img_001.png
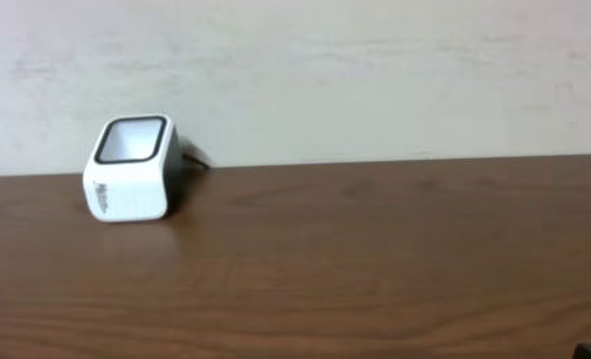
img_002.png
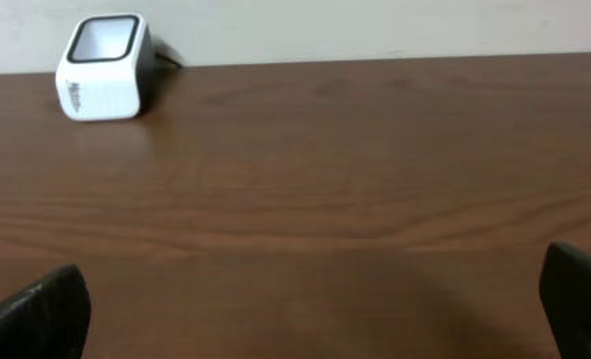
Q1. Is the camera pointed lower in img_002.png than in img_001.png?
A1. Yes.

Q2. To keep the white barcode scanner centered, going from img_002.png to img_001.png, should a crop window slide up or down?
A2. Down.

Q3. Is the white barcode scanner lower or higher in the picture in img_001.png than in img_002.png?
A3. Lower.

